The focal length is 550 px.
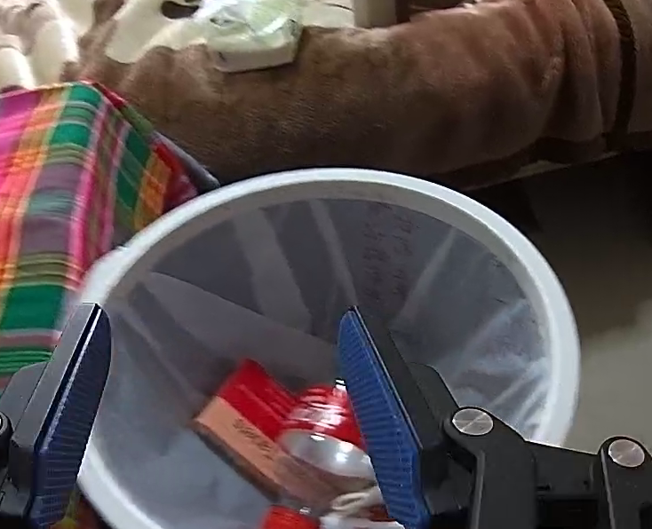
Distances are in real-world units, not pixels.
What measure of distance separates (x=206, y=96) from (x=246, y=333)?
321 mm

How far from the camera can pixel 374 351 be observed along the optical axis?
10.5 centimetres

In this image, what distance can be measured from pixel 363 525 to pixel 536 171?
0.613m

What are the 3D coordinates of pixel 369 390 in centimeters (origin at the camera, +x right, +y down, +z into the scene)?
(0.9, 2.4, 10.2)

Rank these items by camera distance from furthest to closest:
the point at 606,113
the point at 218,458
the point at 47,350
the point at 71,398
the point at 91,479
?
the point at 606,113 → the point at 218,458 → the point at 47,350 → the point at 91,479 → the point at 71,398

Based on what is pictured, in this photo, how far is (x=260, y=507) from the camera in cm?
30.2

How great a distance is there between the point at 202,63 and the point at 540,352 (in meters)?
0.517

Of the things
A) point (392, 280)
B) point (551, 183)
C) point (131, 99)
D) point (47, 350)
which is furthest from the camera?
point (551, 183)

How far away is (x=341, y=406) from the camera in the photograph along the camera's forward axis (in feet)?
1.011

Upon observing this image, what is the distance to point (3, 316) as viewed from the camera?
0.257 meters

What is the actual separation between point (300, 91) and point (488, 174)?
0.910 feet

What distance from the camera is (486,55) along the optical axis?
0.609m

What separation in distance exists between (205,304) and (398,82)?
37.7 cm

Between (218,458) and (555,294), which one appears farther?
(218,458)

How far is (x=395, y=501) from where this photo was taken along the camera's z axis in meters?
0.084

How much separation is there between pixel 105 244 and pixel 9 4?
0.856 m

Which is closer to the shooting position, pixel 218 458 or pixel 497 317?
pixel 497 317

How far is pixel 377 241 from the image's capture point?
1.123 feet

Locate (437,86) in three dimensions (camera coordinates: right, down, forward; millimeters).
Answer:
(134, -199, 600)

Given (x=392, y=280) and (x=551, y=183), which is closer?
(x=392, y=280)

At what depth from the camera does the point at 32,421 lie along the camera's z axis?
0.075m

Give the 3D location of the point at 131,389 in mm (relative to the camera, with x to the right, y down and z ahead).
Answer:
(-99, 68, 271)

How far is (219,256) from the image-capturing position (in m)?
0.330
